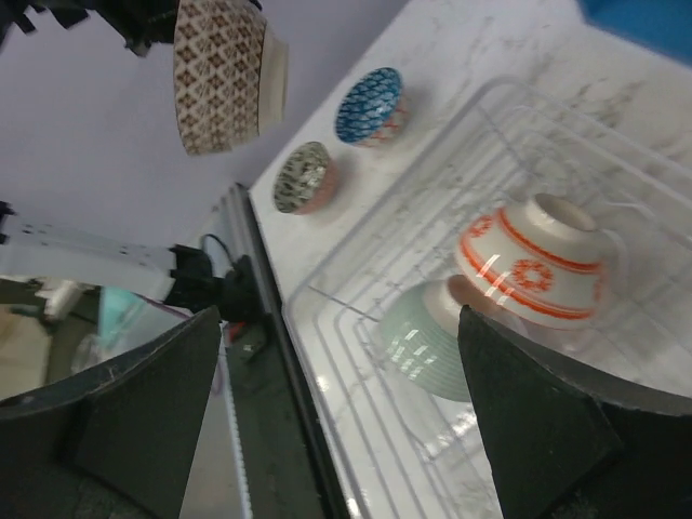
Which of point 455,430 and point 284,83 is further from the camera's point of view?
point 455,430

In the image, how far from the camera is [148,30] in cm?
30.5

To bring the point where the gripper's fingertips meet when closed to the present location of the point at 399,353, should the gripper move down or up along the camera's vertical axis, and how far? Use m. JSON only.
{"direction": "down", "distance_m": 0.050}

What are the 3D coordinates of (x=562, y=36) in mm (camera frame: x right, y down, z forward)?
(243, -250, 466)

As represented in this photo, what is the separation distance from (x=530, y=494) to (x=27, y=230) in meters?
0.57

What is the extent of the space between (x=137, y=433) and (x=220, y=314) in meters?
0.57

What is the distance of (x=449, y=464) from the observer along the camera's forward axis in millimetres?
387

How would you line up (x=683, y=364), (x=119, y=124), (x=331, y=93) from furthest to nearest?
(x=331, y=93), (x=119, y=124), (x=683, y=364)

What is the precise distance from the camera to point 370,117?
0.63m

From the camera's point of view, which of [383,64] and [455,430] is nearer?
[455,430]

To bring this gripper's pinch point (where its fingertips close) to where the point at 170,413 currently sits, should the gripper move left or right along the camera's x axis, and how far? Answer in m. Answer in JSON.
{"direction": "left", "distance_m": 0.042}

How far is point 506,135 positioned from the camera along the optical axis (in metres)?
0.47

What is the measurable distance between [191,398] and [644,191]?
1.289ft

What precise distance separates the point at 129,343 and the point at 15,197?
38.5cm

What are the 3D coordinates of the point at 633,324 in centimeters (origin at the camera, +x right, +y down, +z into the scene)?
(22.7, 5.1, 32.8)

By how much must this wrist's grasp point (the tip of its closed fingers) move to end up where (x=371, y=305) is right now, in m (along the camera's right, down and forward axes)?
(0.035, 0.034, 0.371)

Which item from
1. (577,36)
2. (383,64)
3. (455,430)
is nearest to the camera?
(455,430)

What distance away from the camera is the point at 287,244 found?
68.7cm

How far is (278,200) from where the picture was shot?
2.131 ft

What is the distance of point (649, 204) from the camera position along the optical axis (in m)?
0.35

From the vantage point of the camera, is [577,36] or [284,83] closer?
[284,83]

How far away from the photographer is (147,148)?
786 mm

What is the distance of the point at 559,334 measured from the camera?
36.2 centimetres

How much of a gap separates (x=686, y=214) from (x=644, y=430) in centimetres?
36.1

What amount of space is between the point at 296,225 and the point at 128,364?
23.51 inches

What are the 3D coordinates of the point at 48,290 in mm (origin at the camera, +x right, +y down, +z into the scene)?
(-1033, 104, 1460)

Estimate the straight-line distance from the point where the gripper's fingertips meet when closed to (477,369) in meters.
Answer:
0.05
